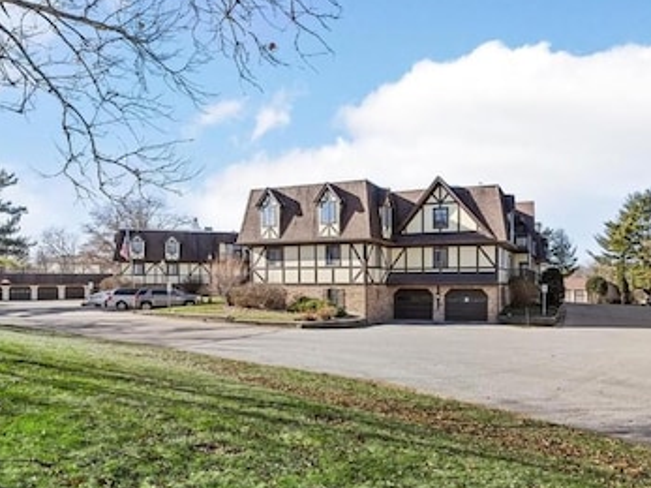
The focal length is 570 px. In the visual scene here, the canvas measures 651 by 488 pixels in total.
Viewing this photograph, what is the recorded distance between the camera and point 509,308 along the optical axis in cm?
3252

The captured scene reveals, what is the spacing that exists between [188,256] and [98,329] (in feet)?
85.5

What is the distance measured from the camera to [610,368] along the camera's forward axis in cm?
1444

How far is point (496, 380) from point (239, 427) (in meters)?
8.49

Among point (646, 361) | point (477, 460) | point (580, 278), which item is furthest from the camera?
point (580, 278)

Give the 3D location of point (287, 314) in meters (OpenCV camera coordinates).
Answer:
(-1.78, 3.64, 29.17)

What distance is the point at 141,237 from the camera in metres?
47.5

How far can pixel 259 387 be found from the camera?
356 inches

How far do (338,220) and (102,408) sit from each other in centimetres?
2569

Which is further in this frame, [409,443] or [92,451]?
[409,443]

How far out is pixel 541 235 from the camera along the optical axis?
4701cm

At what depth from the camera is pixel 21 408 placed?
5.59 metres

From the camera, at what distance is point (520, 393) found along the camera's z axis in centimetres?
1122

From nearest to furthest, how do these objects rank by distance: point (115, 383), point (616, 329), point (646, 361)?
point (115, 383)
point (646, 361)
point (616, 329)

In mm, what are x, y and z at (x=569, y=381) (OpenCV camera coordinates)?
(5689, 3208, 12522)

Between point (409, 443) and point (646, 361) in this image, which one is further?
point (646, 361)

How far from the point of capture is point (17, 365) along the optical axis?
25.7 feet

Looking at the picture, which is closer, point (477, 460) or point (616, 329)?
point (477, 460)

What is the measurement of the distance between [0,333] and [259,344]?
25.0 feet

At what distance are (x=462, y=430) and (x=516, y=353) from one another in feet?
35.2

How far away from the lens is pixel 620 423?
8.82 metres

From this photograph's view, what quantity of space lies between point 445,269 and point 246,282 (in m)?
11.9

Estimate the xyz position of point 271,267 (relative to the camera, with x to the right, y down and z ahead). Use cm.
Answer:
(-298, 144, 3346)
